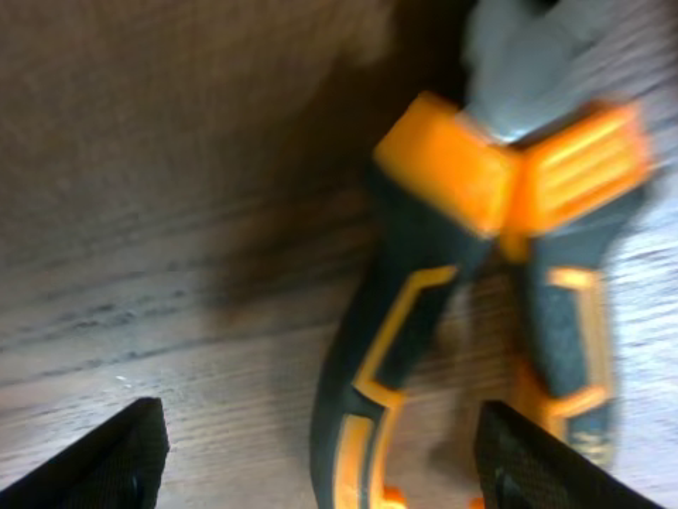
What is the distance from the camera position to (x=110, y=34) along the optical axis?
77mm

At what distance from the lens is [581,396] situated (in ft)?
0.27

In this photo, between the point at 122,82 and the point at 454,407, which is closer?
the point at 122,82

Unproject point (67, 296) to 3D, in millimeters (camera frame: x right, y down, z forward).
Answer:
(-62, 10, 101)

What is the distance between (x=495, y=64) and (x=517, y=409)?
2.60 inches

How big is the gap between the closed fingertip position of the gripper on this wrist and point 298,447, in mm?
29

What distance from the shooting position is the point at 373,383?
8.1 centimetres

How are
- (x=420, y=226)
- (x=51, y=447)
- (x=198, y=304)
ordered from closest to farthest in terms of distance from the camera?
1. (x=420, y=226)
2. (x=198, y=304)
3. (x=51, y=447)

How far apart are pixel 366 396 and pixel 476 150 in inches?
1.80

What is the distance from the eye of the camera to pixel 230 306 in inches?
3.94

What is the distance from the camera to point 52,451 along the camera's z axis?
0.12 metres

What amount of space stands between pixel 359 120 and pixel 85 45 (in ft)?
0.16

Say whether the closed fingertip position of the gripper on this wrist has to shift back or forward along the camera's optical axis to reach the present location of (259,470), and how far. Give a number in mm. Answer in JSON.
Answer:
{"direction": "forward", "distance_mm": 28}

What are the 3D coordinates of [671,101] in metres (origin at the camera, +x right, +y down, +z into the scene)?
(0.055, -0.026, 0.078)

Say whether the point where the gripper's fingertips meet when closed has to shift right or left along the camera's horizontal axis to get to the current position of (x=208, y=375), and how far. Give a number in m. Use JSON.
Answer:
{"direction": "left", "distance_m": 0.026}

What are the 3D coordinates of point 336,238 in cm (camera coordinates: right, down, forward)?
(-0.1, -0.3, 9.2)

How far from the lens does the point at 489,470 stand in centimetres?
8.9

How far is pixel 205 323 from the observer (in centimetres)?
10.2

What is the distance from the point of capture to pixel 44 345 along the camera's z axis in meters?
0.11

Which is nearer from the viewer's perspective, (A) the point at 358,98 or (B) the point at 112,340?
(A) the point at 358,98

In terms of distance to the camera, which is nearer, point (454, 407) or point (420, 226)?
point (420, 226)

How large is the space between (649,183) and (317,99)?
0.05m

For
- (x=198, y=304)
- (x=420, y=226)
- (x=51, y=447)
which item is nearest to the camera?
(x=420, y=226)

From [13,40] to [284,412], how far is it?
96mm

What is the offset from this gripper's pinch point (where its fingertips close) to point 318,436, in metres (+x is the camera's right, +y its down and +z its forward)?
(0.001, 0.001, -0.004)

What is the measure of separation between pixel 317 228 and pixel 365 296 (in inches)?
0.75

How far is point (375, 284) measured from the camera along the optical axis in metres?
0.08
